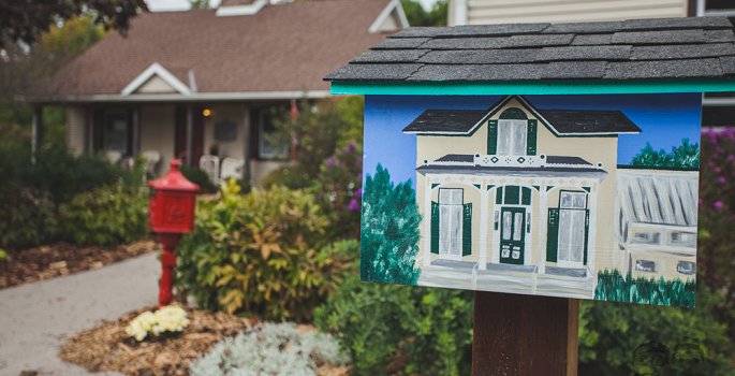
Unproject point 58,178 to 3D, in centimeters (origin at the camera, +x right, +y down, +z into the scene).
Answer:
(-431, -13, 787)

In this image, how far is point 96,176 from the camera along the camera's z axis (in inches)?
321

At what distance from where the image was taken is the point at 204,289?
472 centimetres

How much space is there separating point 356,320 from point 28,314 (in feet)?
11.4

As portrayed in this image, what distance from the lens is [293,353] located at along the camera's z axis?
377 cm

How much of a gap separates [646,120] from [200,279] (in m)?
3.82

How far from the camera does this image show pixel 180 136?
15188 mm

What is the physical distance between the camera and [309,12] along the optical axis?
15.4 meters

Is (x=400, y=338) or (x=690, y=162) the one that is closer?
(x=690, y=162)

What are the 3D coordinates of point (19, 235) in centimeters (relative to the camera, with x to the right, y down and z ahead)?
(-441, 61, 716)

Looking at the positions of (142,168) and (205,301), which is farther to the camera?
(142,168)

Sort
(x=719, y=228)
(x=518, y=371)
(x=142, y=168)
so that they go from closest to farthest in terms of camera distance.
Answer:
1. (x=518, y=371)
2. (x=719, y=228)
3. (x=142, y=168)

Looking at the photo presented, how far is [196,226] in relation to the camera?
480cm

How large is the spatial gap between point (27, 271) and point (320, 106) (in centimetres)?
544

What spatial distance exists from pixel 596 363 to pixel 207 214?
3.23m

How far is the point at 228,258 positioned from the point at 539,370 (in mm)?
3036

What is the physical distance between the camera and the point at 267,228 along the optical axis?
452 cm

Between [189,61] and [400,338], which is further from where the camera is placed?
[189,61]

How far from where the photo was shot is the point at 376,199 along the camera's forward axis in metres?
1.80

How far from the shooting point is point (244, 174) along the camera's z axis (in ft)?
43.8

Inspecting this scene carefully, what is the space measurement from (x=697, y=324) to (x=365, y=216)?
104 inches

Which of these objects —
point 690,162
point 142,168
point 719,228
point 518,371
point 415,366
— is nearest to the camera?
point 690,162

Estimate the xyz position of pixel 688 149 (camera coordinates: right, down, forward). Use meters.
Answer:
(0.90, -0.11, 1.58)
